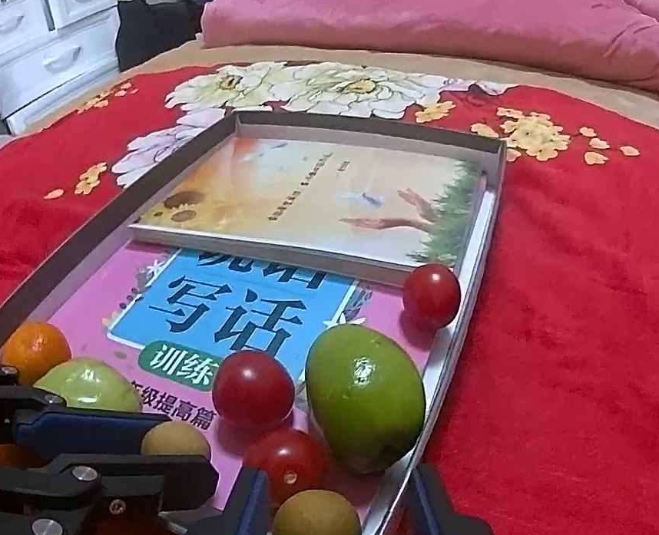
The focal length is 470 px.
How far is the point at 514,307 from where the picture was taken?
0.218 m

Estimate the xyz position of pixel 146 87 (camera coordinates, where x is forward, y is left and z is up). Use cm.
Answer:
(56.3, 23.9, 24.8)

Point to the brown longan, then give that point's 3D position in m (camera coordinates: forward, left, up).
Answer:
[316,526], at (0.119, 0.004, -0.073)

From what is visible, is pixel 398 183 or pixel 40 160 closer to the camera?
pixel 398 183

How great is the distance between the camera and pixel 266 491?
0.106 metres

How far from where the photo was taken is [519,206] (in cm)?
28.9

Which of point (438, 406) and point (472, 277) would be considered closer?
point (438, 406)

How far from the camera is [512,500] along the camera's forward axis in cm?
14.2

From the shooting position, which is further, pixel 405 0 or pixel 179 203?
pixel 405 0

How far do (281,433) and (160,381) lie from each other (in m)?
0.080

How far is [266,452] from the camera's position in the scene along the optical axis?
0.473ft

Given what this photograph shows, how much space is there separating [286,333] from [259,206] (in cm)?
10.5

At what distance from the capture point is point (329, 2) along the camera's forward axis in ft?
2.281

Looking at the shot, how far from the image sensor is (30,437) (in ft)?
0.398

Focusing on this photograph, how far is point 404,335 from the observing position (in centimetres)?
21.3

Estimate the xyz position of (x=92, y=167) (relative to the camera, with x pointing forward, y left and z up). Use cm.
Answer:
(38.8, 21.4, 9.9)

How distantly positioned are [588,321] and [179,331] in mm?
202

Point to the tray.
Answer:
[448, 358]

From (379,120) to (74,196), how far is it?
0.251 metres
